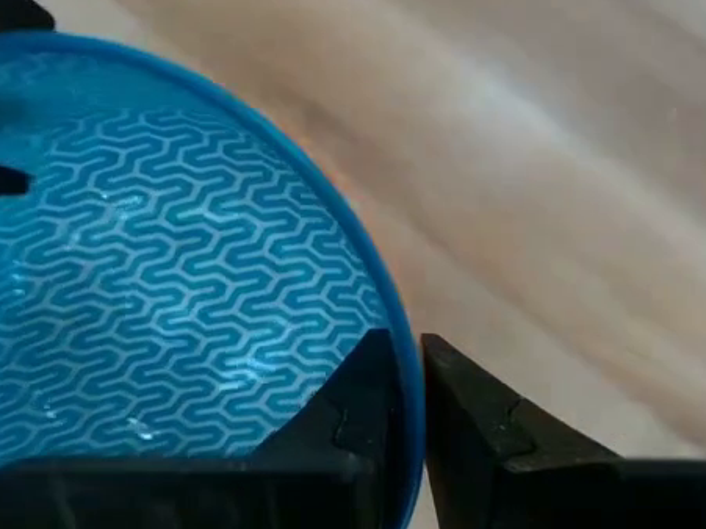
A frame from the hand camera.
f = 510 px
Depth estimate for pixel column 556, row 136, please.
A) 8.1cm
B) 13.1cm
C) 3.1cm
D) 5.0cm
B
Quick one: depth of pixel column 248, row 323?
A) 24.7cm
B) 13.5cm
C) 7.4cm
B
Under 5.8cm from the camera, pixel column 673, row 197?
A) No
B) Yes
A
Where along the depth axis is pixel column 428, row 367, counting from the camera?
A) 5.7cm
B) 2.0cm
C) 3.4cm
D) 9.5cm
D
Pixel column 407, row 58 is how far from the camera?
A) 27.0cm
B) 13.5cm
B
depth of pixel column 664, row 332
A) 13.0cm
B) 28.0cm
A
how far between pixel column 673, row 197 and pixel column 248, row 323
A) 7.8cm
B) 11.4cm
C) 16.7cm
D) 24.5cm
B
